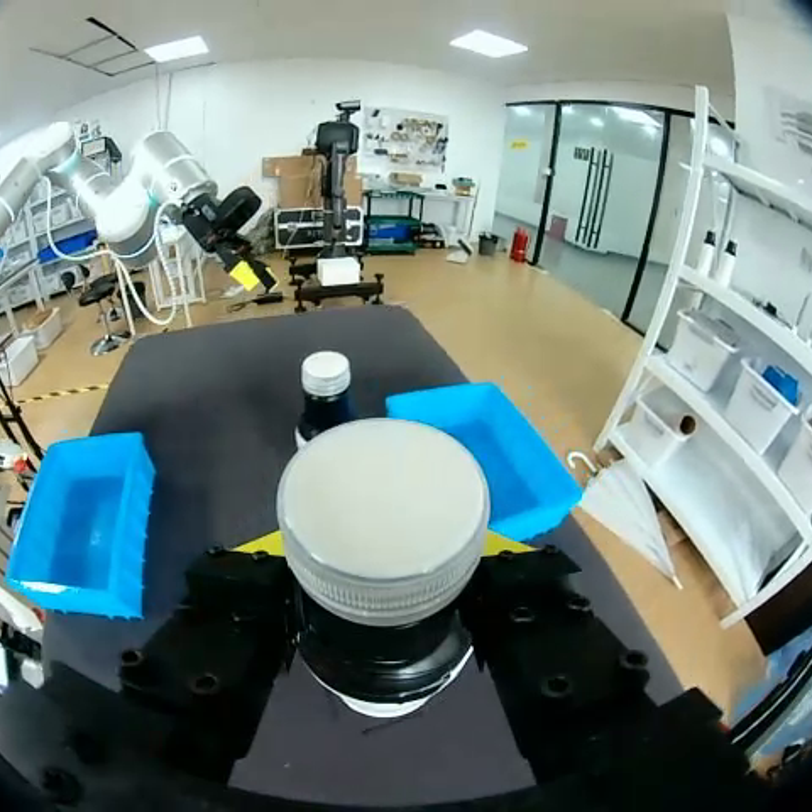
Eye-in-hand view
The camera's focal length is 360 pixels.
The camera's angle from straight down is 51 degrees.
